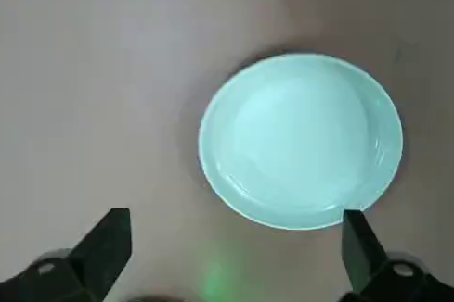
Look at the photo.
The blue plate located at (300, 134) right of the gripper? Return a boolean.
True
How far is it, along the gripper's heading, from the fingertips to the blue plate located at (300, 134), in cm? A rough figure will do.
20
